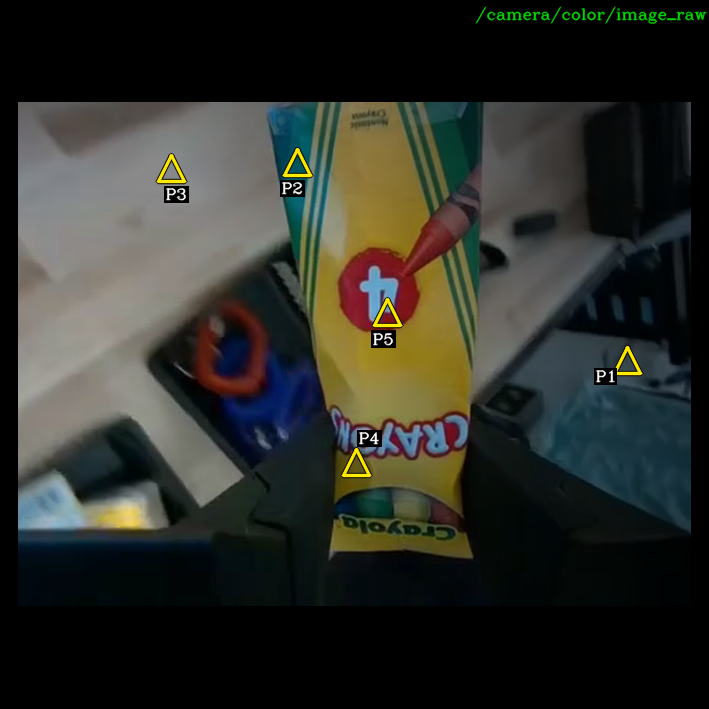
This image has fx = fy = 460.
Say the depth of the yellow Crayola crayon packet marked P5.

0.083 meters

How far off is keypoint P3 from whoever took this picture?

0.251 meters

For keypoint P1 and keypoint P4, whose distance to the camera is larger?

keypoint P1

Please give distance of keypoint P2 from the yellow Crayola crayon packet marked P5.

0.031 meters

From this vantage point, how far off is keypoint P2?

0.080 meters

